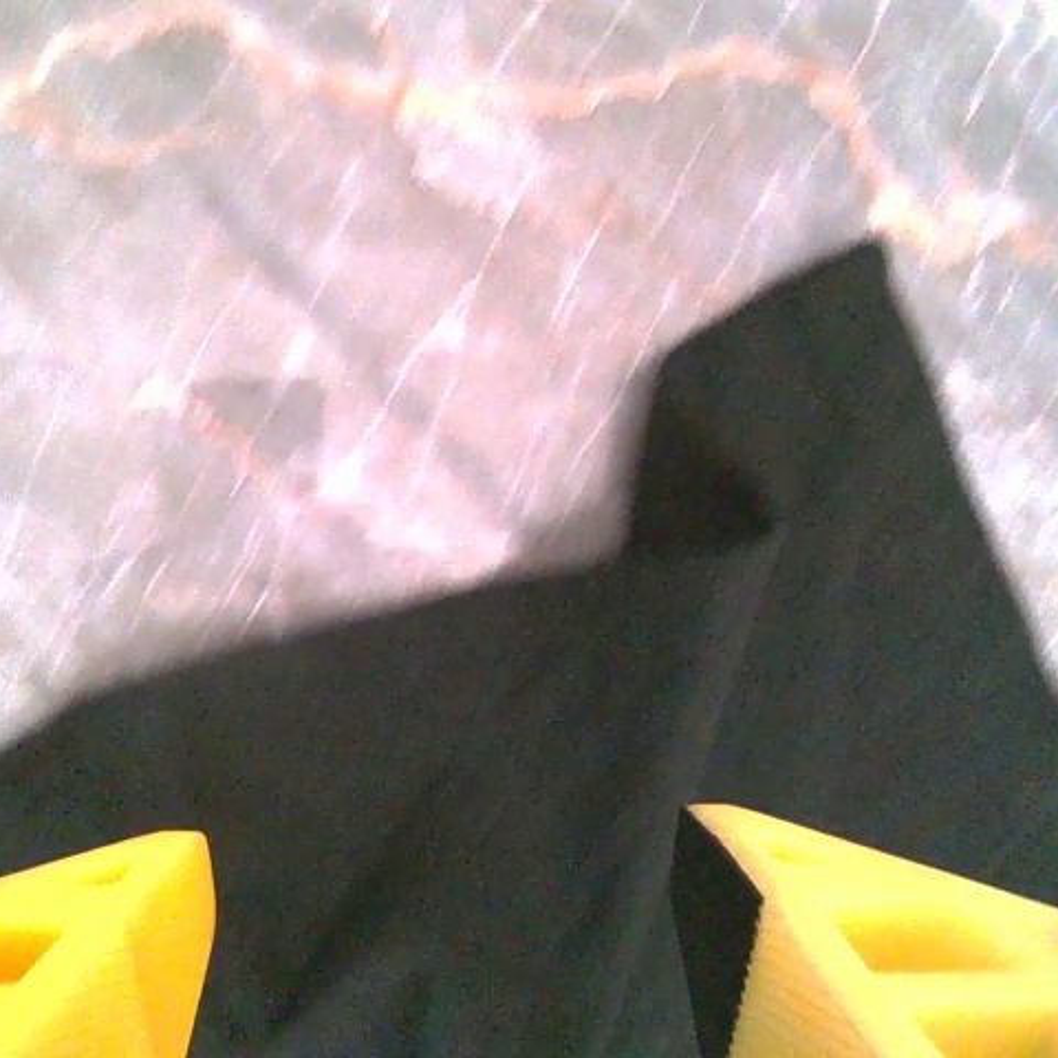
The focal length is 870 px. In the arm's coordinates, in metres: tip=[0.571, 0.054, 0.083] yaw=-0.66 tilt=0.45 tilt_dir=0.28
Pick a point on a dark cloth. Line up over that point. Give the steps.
Dark cloth: pixel (433, 792)
Where the gripper would land: (348, 694)
Error right in the image ≈ 0.015 m
Error up in the image ≈ -0.020 m
Image right, in the arm's axes = (cos(yaw), sin(yaw)) = (cos(-0.66), sin(-0.66)) = (0.790, -0.613)
Image up, in the arm's axes = (-sin(yaw), cos(yaw)) = (0.613, 0.790)
Move = error right × image right + error up × image up = 0.015 × (0.790, -0.613) + (-0.020) × (0.613, 0.790) = (0.000, -0.025) m
New position = tip + move = (0.571, 0.054) + (0.000, -0.025) = (0.571, 0.029) m
Distance to move = √(0.000² + (-0.025)²) = 0.025 m
Lined up before the move (within 0.02 m)? 0.025 ≥ 0.02, so no
